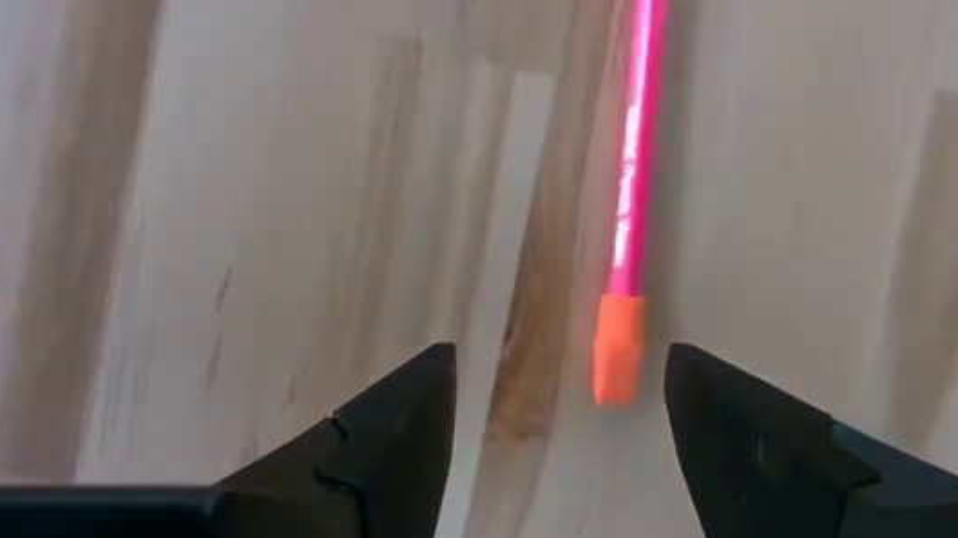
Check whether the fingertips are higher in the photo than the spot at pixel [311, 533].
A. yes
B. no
A

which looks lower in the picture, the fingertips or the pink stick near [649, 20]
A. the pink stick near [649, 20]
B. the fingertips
B

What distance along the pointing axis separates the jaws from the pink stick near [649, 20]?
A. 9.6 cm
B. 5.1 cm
B

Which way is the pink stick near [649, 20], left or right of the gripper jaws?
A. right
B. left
A

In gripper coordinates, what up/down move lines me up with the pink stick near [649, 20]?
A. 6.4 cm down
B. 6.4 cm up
B

